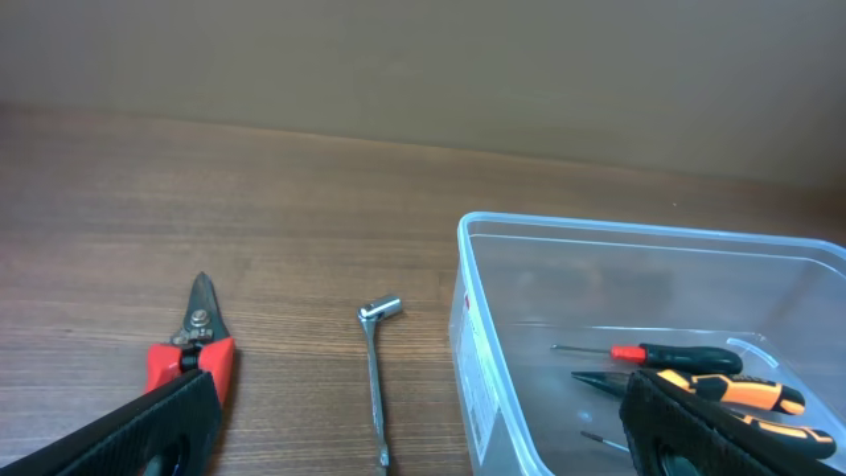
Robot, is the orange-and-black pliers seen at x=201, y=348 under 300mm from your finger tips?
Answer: yes
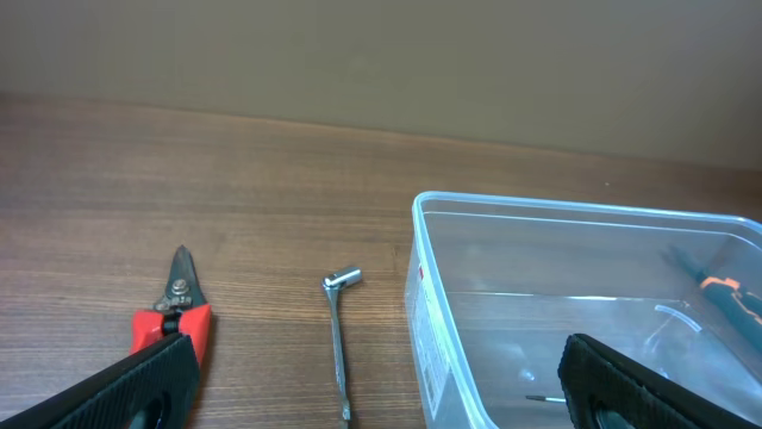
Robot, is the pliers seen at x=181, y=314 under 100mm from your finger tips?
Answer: no
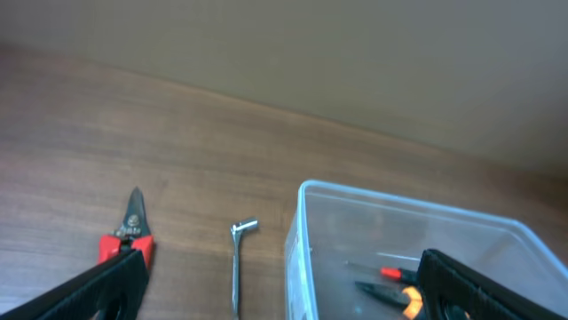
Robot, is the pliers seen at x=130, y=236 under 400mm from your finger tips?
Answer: yes
